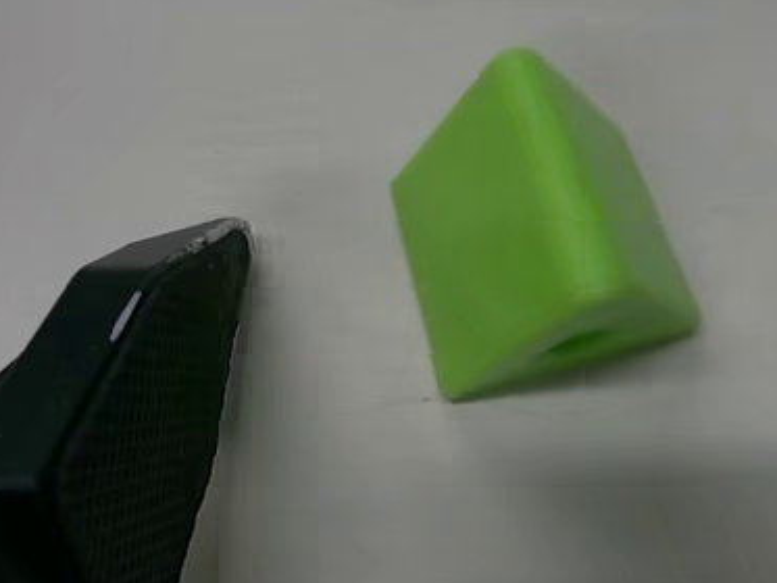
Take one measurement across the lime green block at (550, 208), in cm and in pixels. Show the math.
Actual span ~ 2.8 cm
Endpoints: (406, 256), (642, 179)
Span in pixels = sqrt((642 - 406)**2 + (256 - 179)**2) = 248 px
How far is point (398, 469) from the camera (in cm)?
9.1
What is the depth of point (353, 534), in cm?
8.8
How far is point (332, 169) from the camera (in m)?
0.11
